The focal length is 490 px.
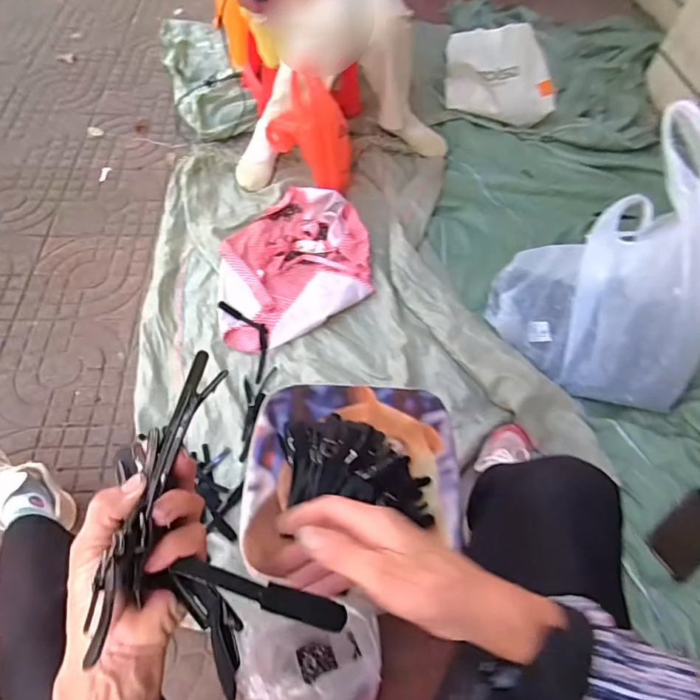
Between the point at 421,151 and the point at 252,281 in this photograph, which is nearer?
the point at 252,281

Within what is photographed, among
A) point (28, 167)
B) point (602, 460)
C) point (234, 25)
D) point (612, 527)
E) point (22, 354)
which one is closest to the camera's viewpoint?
point (612, 527)

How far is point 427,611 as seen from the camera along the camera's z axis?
0.27 m

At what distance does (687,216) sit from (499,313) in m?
0.36

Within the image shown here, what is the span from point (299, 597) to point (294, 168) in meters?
1.28

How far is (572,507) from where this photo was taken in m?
0.44

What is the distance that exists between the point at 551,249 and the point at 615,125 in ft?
2.54

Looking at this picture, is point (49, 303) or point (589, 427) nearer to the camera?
point (589, 427)

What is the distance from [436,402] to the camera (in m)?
0.69

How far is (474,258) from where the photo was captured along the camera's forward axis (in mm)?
1235

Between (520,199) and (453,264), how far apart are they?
339mm

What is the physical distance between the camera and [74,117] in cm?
150.8

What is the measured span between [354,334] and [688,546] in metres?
0.73

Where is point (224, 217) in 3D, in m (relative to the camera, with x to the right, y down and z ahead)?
(-0.323, -0.342, 1.276)

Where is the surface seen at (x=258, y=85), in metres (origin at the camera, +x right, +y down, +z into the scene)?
(-0.277, -0.805, 1.503)

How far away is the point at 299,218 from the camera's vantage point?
1279 millimetres

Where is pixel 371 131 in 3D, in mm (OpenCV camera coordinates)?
(67, -667, 1510)

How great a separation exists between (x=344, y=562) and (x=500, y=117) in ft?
5.10

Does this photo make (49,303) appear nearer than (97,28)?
Yes

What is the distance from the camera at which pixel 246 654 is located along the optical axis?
56.1 centimetres

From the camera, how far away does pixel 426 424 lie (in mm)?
671

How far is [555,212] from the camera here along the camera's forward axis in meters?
1.33

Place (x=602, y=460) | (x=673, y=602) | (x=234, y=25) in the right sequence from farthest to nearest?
(x=234, y=25) > (x=602, y=460) > (x=673, y=602)
